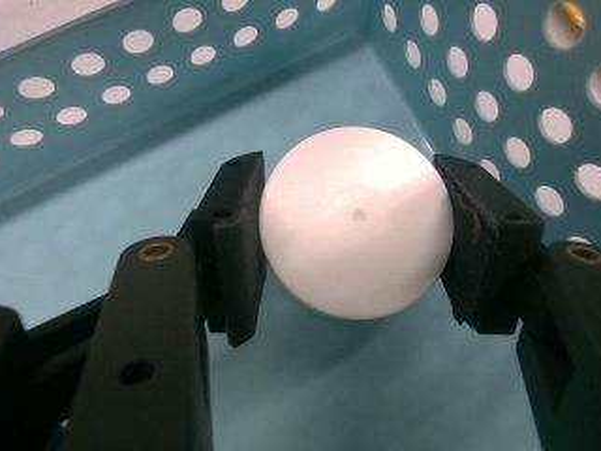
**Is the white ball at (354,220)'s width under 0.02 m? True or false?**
False.

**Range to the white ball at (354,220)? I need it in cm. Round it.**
About 8 cm from the camera.

